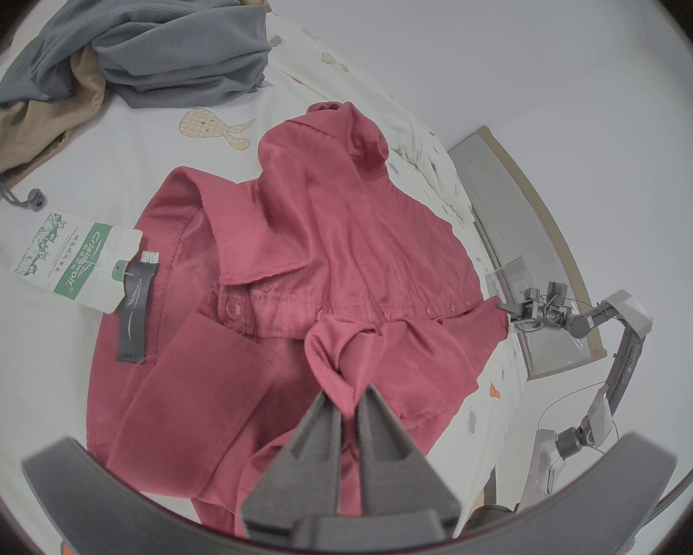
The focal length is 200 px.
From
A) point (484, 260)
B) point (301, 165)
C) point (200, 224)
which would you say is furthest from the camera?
point (484, 260)

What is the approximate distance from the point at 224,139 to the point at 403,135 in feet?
1.748

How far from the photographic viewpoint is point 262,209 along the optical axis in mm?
129

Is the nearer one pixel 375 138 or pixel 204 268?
pixel 204 268

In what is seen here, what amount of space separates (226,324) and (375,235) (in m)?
0.171

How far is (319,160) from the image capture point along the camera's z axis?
0.636ft

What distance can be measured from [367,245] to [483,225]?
118.1cm

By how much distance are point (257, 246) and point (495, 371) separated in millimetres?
543

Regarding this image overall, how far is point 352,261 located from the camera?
0.582 feet

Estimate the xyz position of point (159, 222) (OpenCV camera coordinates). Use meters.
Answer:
(-0.115, -0.034, 0.096)

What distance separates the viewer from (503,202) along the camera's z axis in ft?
3.093

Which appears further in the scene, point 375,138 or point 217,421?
point 375,138

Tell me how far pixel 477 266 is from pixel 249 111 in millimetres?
703

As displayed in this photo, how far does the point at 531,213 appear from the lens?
81.9 centimetres

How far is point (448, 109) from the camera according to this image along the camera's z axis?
2.887 feet

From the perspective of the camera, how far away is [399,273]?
0.224m

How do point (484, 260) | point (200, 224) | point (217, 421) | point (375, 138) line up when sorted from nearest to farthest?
point (217, 421) < point (200, 224) < point (375, 138) < point (484, 260)

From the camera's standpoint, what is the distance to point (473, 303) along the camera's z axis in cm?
41.0

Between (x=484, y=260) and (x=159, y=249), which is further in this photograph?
(x=484, y=260)

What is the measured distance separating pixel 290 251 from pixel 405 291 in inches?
5.92

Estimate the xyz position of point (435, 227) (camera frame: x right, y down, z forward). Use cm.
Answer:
(20.1, -11.2, 43.1)

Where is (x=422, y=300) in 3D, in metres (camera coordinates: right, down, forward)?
(0.100, 0.030, 0.261)

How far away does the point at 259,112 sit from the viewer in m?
0.202
